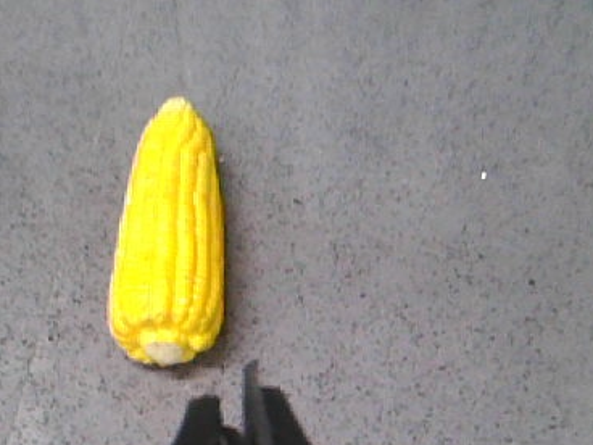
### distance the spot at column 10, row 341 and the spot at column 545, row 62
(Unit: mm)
387 mm

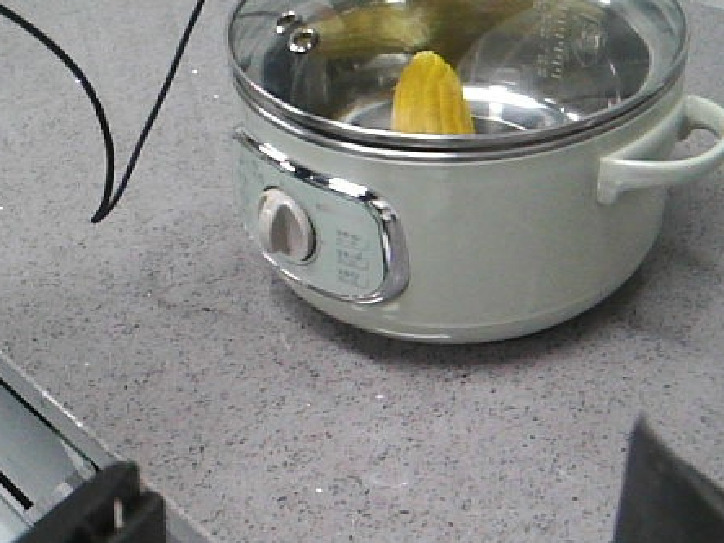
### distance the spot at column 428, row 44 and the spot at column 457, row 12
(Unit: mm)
27 mm

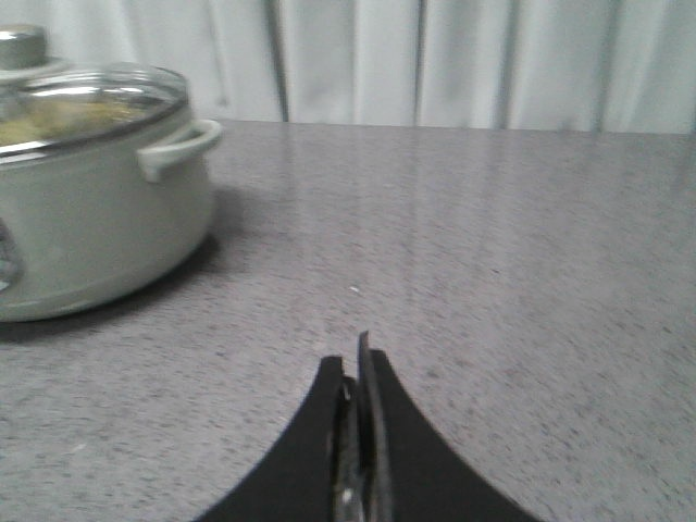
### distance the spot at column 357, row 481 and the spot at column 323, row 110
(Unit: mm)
728 mm

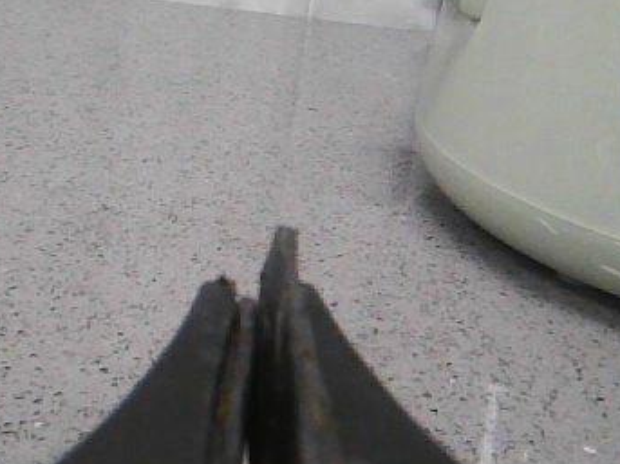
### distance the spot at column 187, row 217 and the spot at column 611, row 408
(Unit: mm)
178 mm

